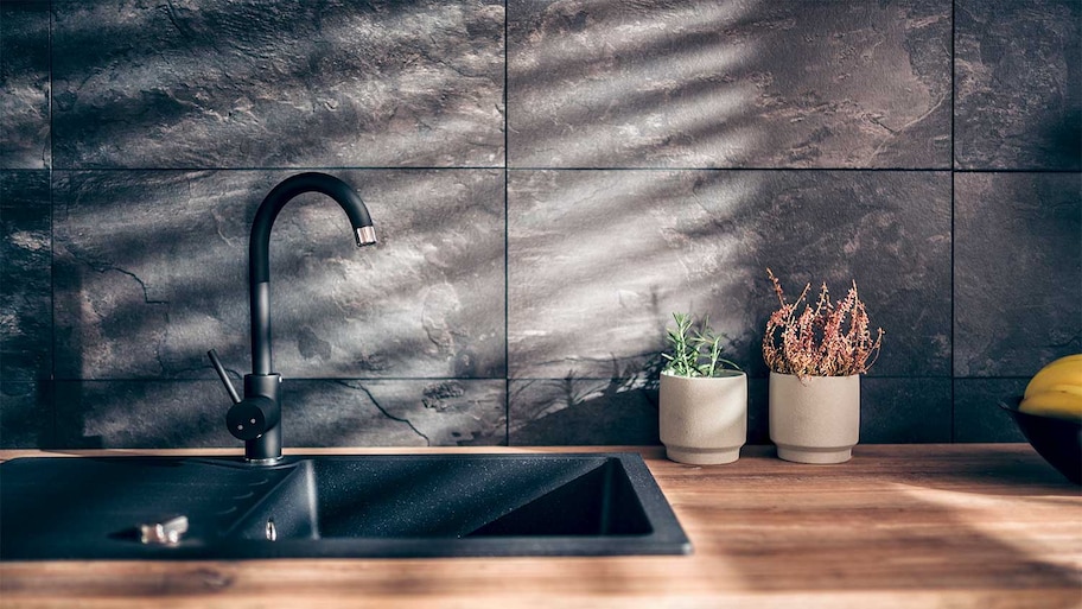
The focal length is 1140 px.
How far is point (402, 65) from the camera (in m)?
1.527
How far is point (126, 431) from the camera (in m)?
1.536
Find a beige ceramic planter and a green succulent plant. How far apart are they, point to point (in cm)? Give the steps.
Beige ceramic planter: at (704, 418), depth ≈ 142.6 cm
Green succulent plant: at (694, 349), depth ≈ 150.7 cm
Difference in the image plane ≈ 8.3 cm
Depth difference = 150.7 - 142.6 = 8.1 cm
Total distance = √(difference in the image plane² + depth difference²) = √(8.3² + 8.1²) = 11.6 cm
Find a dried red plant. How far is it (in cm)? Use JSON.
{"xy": [820, 335], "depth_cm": 155.6}
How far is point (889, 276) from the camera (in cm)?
155.8
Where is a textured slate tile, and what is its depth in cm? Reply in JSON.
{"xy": [299, 414], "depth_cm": 153.7}
